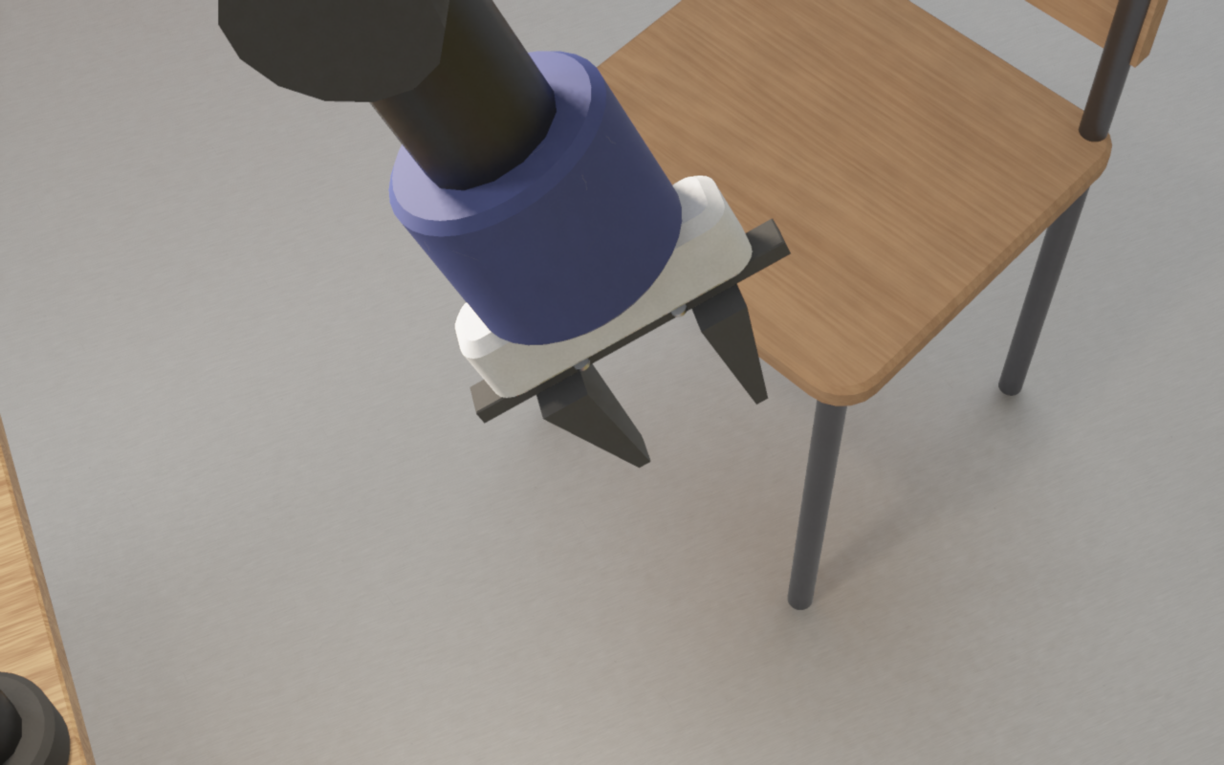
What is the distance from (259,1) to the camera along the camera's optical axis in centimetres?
40.6

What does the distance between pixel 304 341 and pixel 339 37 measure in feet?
5.614

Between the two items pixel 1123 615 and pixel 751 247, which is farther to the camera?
pixel 1123 615

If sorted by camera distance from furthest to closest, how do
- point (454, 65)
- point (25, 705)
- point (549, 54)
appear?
point (25, 705) > point (549, 54) > point (454, 65)

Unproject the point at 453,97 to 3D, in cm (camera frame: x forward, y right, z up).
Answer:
(44.0, -4.0, 7.3)

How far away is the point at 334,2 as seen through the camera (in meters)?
0.405

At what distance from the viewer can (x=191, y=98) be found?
7.582 feet

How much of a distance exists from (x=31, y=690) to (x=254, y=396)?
119.6cm

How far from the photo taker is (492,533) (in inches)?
76.91

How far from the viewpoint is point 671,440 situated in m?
2.013

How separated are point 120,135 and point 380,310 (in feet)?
1.522

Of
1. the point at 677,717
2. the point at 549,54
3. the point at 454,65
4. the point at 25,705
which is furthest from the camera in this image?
the point at 677,717

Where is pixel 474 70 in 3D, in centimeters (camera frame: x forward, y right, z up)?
(43.9, -3.5, 7.9)

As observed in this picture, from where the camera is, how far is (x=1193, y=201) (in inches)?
85.90

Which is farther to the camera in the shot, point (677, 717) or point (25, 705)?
point (677, 717)

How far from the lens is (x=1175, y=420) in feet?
6.601

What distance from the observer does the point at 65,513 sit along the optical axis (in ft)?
6.492

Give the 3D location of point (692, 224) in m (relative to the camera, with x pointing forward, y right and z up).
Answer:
(0.498, 0.023, 0.046)

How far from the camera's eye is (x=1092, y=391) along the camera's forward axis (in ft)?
6.678

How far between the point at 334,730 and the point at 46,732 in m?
0.986

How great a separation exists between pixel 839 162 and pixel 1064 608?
0.591m

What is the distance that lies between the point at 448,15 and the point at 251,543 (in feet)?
5.221
